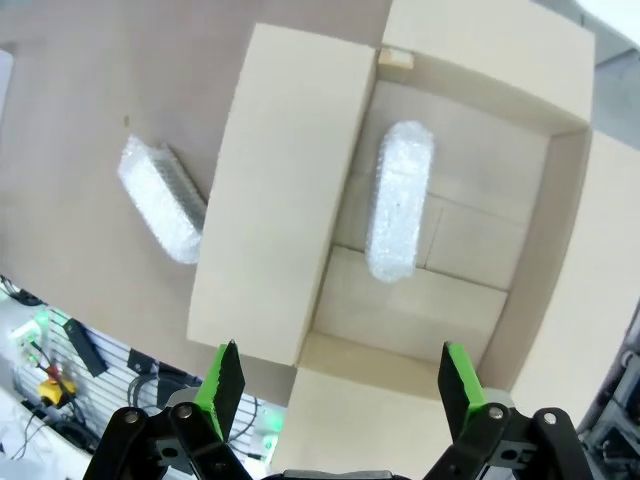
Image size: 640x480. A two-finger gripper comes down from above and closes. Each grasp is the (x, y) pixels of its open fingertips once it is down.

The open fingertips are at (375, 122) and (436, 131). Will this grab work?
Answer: No

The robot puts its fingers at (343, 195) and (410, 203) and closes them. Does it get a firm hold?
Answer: No

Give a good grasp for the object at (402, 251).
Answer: [[363, 195], [428, 206]]

